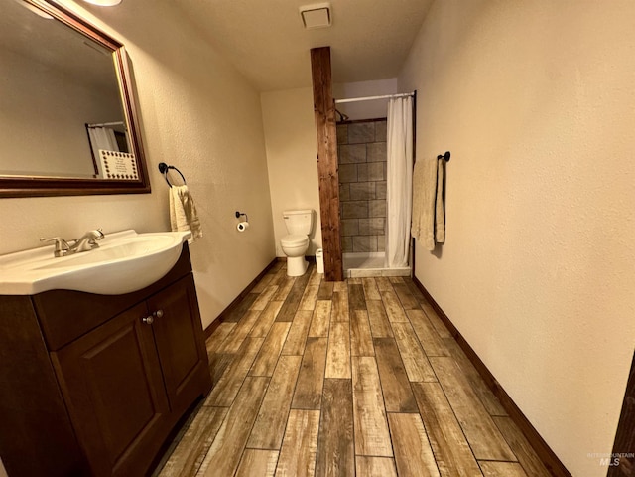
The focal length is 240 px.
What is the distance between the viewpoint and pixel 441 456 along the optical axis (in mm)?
950

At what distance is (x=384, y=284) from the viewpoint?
8.45 feet

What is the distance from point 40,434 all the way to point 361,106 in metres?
3.58

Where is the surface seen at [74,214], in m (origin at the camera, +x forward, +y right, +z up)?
(1.01, -1.00, 0.10)

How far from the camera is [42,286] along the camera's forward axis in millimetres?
597

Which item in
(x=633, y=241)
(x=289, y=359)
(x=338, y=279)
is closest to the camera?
(x=633, y=241)

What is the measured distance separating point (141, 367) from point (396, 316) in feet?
5.47

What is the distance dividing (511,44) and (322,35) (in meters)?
1.58

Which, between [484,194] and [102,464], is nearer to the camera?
[102,464]

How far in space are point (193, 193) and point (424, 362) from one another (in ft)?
6.13

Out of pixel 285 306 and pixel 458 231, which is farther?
pixel 285 306

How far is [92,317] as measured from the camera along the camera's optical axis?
0.73 m

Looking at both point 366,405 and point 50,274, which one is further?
point 366,405

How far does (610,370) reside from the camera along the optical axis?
0.68 m

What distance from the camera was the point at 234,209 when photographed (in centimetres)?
231

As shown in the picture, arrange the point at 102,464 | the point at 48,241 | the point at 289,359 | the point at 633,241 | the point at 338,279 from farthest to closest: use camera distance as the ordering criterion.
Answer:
the point at 338,279 → the point at 289,359 → the point at 48,241 → the point at 102,464 → the point at 633,241

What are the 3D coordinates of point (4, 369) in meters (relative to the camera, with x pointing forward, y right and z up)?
(0.68, -0.86, -0.36)

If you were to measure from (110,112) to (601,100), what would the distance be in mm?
1849

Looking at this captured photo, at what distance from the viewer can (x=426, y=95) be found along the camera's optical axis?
2029 millimetres

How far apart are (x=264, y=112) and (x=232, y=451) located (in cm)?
335

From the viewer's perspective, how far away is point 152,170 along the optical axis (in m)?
1.40

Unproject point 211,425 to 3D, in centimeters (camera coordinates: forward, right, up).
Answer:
(113, -49, -86)

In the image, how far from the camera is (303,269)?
3.00m
